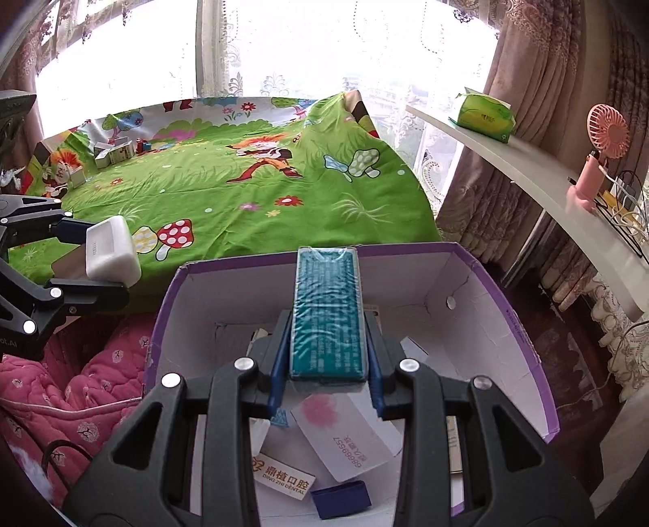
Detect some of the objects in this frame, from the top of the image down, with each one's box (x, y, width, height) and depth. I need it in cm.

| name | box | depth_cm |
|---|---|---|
| green tissue pack | [449, 88, 67, 55] | 38.7 |
| white cardboard box | [145, 242, 414, 285] | 30.5 |
| small white box | [292, 384, 111, 98] | 16.4 |

